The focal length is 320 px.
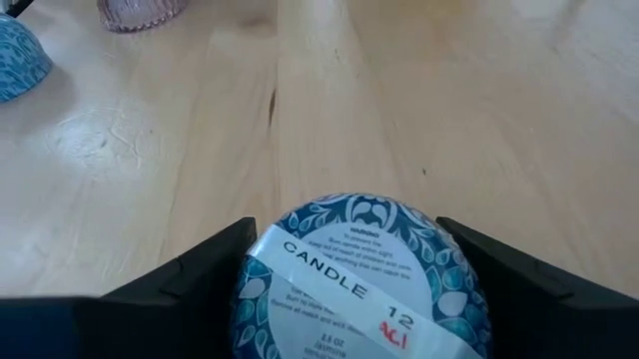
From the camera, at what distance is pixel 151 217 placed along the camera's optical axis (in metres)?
0.120

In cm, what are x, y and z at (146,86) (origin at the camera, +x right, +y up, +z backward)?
(-9.0, 4.8, -16.9)

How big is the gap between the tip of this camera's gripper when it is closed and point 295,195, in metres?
0.024

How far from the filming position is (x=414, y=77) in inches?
5.69

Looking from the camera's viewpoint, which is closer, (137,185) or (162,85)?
(137,185)

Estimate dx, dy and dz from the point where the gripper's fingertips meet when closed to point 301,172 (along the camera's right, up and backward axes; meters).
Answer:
(-0.017, 0.021, -0.014)

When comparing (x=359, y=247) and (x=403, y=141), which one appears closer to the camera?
(x=359, y=247)

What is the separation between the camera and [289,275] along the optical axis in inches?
2.82

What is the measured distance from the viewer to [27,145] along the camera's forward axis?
0.156 metres

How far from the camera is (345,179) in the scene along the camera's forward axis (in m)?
0.118

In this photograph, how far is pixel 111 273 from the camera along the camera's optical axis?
0.358 feet

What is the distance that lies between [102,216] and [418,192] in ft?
0.387

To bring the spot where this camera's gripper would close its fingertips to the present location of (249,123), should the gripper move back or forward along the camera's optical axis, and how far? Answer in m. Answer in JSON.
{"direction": "forward", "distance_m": 0.033}

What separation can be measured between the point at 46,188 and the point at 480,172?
0.569ft

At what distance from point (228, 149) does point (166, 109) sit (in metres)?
0.047

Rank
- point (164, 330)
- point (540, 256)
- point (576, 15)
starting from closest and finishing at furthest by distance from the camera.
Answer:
point (164, 330)
point (540, 256)
point (576, 15)

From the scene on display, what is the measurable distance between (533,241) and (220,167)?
0.366 ft

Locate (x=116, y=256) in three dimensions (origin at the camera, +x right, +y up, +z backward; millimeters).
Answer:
(-70, -28, -112)

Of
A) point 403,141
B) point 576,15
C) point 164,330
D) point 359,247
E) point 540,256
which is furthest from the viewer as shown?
point 576,15

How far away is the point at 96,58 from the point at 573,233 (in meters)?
0.249

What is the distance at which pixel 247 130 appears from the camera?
14.0 cm

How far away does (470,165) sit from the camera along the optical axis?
0.114 m

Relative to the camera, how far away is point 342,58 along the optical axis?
0.524 ft

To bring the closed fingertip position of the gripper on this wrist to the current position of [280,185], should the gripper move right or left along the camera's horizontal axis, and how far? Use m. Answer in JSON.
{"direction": "left", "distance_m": 0.025}

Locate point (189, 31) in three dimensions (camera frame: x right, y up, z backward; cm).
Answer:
(-7.9, 8.9, -19.6)

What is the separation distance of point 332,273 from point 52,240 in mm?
114

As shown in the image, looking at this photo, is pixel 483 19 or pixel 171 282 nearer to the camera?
pixel 171 282
